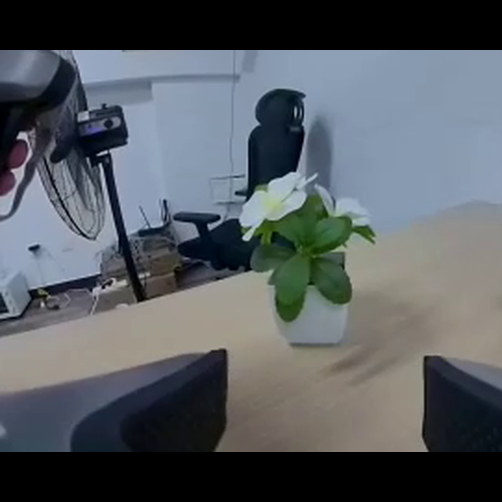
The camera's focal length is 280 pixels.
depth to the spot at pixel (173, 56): 1.69 m
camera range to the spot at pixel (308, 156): 1.38 m
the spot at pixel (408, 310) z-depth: 0.25 m
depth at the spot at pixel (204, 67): 1.77 m
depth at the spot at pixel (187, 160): 2.00 m
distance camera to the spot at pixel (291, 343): 0.25 m
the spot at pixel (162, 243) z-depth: 1.90 m
